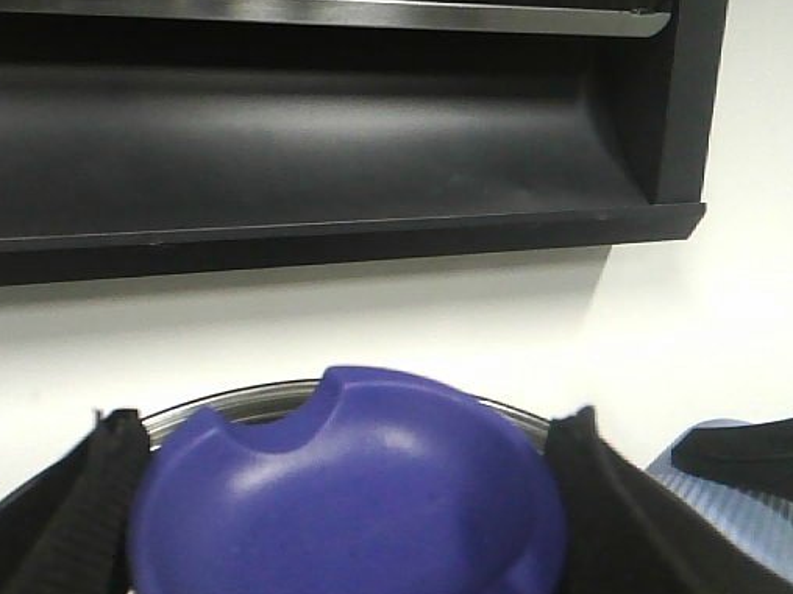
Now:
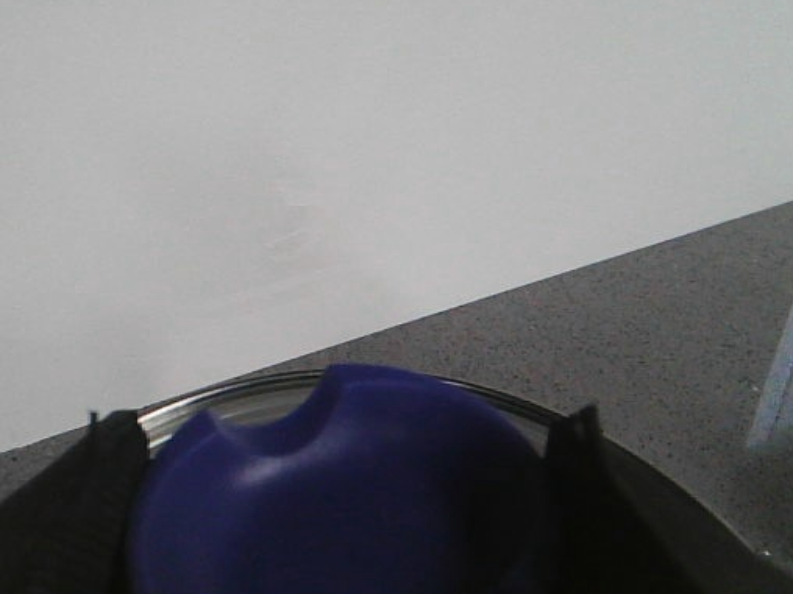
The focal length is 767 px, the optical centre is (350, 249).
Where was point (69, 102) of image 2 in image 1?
hidden
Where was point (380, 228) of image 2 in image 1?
hidden
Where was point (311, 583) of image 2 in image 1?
moved
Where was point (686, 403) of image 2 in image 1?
out of view
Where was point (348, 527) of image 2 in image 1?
moved
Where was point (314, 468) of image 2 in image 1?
moved
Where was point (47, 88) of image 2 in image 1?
hidden
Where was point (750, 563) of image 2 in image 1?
on the gripper
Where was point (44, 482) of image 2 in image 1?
on the gripper
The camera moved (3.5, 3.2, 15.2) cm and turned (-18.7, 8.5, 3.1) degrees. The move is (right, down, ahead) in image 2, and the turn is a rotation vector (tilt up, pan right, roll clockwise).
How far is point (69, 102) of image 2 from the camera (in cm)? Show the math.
Match in image 1: hidden, so can't triangulate
Depth by eye ~ 33.8 cm
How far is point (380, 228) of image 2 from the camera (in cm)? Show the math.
Match in image 1: hidden, so can't triangulate
Depth by eye ~ 44.4 cm
